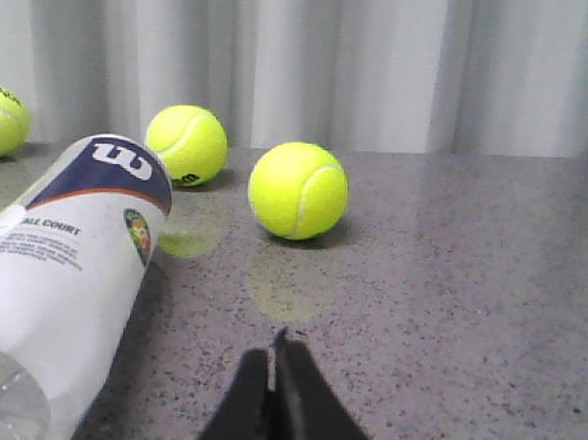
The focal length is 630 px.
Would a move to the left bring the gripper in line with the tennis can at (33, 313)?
yes
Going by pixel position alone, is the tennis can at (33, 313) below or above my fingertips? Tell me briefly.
The tennis can at (33, 313) appears above the fingertips in the photo.
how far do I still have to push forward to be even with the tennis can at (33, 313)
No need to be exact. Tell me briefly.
Looks like 3 inches.
